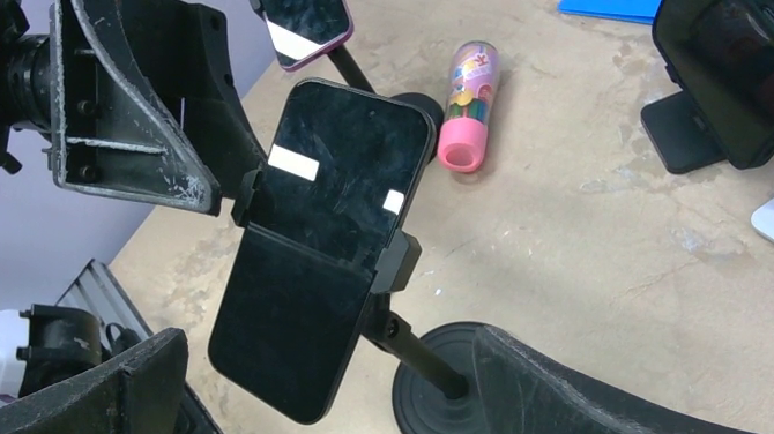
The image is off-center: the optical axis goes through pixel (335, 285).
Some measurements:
> The camera defines the axes x right, y down, z forward. What's the position of the pink bottle relative to it in inches?
(4.5, -5.1, 17.4)
